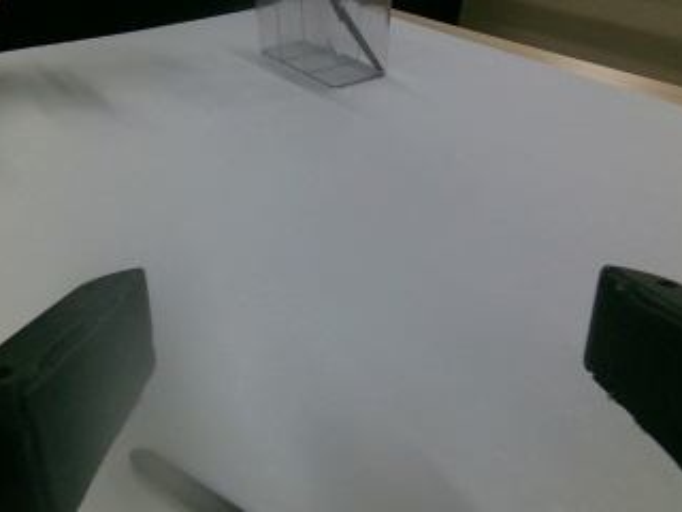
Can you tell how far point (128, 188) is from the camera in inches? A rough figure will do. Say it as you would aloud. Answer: Ten inches
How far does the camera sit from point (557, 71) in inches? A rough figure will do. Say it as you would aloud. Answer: Sixteen inches
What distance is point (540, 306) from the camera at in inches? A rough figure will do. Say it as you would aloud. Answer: Eight inches
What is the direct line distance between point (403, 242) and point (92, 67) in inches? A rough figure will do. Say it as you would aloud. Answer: Fifteen inches
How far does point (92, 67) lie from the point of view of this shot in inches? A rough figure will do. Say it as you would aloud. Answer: Seventeen inches
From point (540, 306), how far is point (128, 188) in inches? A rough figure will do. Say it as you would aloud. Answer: Nine inches
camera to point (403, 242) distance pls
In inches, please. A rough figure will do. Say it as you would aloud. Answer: Nine inches
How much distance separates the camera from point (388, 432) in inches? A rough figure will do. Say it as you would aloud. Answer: Six inches
